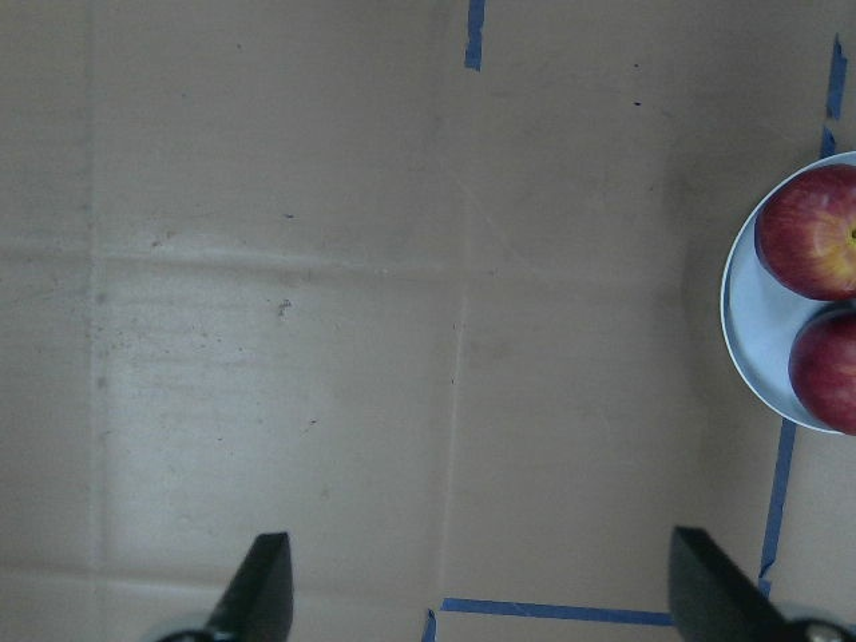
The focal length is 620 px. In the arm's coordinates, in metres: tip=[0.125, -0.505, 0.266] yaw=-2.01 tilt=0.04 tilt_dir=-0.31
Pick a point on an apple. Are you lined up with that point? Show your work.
Apple: pixel (807, 221)
Going straight down, the gripper lands at: (454, 382)
Offset right in the image ≈ 0.198 m
Offset up in the image ≈ 0.098 m
Image right, in the arm's axes = (cos(yaw), sin(yaw)) = (cos(-2.01), sin(-2.01)) = (-0.425, -0.905)
Image up, in the arm's axes = (-sin(yaw), cos(yaw)) = (0.905, -0.425)
Move = offset right × image right + offset up × image up = 0.198 × (-0.425, -0.905) + 0.098 × (0.905, -0.425) = (0.005, -0.221) m
New position = tip + move = (0.125, -0.505) + (0.005, -0.221) = (0.130, -0.726) m
Distance to move = √(0.005² + (-0.221)²) = 0.221 m
Lined up (within 0.02 m)? 0.221 ≥ 0.02, so no
